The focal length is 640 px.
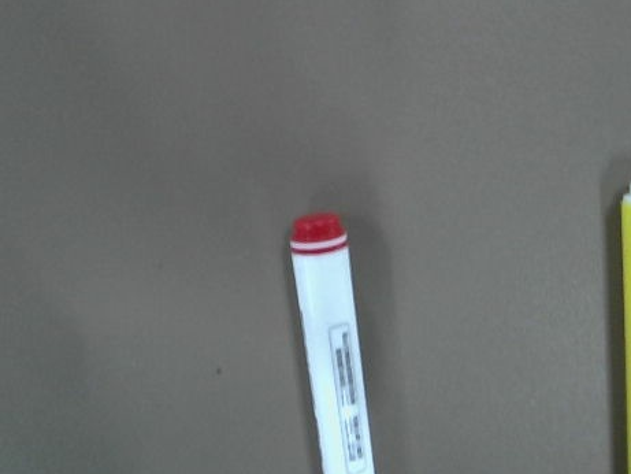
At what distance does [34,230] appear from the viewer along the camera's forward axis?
0.176 meters

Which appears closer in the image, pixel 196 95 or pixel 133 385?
pixel 196 95

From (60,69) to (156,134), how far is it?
31mm

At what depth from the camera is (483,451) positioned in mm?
190

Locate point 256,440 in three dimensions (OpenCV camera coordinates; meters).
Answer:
(-0.018, 0.061, 0.191)

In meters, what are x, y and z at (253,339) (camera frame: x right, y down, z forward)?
(-0.018, 0.029, 0.183)

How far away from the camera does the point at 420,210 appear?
0.569 ft

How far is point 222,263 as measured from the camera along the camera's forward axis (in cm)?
17.8

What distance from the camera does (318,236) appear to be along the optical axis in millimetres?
164

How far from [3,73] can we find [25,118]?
1.3 centimetres

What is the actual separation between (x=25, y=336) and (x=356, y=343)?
9.7 centimetres

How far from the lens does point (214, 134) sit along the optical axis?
169 mm

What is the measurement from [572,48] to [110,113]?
0.399 feet

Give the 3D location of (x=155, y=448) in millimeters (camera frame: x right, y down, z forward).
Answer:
(-48, 64, 192)

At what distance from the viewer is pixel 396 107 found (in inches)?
6.57

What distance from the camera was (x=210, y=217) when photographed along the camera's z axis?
0.174 m

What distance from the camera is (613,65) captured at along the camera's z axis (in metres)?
0.164

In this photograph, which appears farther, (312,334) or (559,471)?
(559,471)

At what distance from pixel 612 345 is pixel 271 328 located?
95mm
